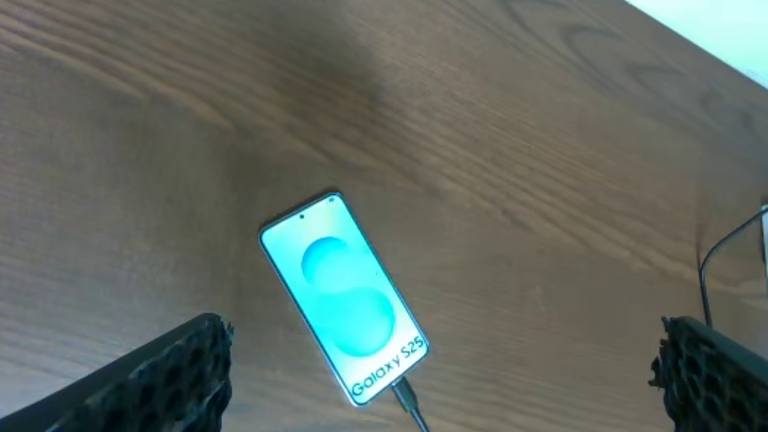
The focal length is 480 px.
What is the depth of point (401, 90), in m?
0.431
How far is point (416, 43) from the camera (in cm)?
45.2
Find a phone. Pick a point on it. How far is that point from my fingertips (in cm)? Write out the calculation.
Where the fingertips would meet: pixel (439, 344), depth ≈ 9.5 cm
Phone: pixel (363, 326), depth ≈ 35.1 cm
Forward = object depth - fingertip depth = 35.1 - 9.5 = 25.6 cm
Right of the fingertips ≈ -5.9 cm
Down from the fingertips ≈ 7.8 cm
Total distance = √(forward² + right² + down²) = √(25.6² + (-5.9)² + 7.8²) = 27.4 cm
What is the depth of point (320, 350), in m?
0.341
